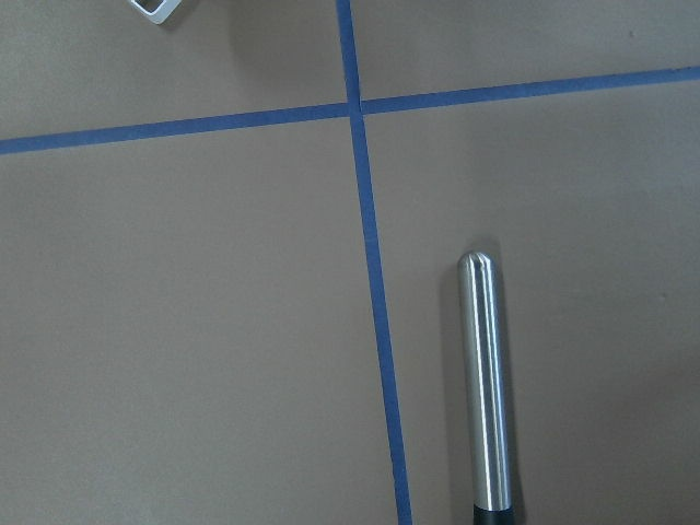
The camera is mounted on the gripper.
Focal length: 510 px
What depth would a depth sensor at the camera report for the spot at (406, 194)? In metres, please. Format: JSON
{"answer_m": 0.36}

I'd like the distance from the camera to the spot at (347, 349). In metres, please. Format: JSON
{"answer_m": 0.36}

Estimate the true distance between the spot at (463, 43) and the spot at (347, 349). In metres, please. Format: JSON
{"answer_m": 0.23}

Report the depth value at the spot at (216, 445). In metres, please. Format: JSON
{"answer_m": 0.36}

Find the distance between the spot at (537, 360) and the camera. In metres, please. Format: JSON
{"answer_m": 0.37}

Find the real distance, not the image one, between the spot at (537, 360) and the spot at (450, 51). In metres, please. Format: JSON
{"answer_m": 0.23}

